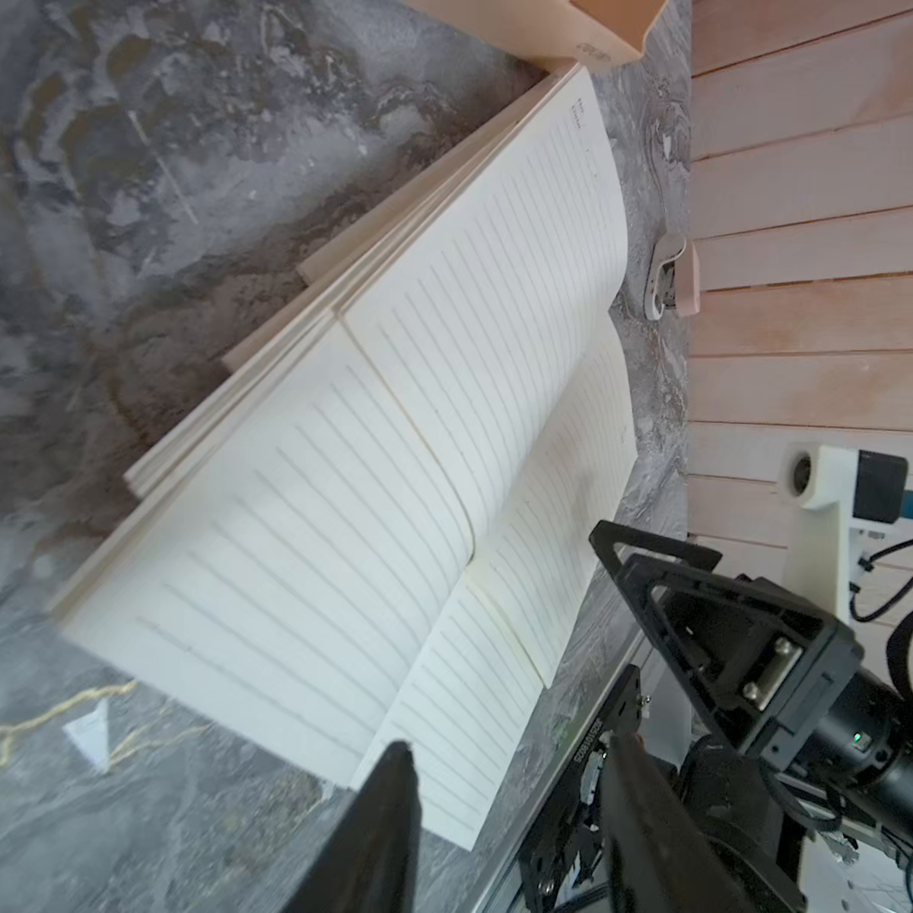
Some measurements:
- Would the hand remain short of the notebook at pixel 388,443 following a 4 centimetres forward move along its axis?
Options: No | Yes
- Yes
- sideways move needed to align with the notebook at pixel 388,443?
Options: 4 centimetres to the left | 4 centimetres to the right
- 4 centimetres to the left
